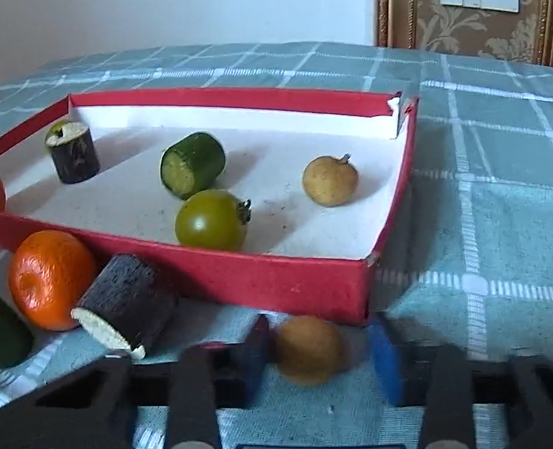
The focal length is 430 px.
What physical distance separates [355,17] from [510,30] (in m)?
0.324

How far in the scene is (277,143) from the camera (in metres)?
0.306

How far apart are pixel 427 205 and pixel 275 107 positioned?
0.468 feet

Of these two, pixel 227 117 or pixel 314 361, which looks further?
pixel 227 117

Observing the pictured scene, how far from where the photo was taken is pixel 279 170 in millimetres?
276

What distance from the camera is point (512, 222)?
8.55 inches

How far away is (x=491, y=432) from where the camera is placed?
0.113 meters

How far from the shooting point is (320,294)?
0.161 m

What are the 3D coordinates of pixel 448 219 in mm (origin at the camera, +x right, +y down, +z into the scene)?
(94, -3, 224)

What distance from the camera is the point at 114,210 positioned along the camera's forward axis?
0.254 metres

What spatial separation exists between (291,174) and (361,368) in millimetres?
148

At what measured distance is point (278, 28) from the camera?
0.837 m

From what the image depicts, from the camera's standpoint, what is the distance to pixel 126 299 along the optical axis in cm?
15.1

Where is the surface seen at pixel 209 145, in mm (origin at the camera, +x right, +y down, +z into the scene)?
(-41, -47, 256)

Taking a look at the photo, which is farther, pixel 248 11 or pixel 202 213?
pixel 248 11

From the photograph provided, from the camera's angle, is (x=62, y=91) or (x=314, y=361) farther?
(x=62, y=91)

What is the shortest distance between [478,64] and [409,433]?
0.513m

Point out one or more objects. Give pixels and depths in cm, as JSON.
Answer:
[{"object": "red box", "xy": [302, 279], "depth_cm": 15.9}, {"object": "loose longan", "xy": [309, 349], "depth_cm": 13.9}]
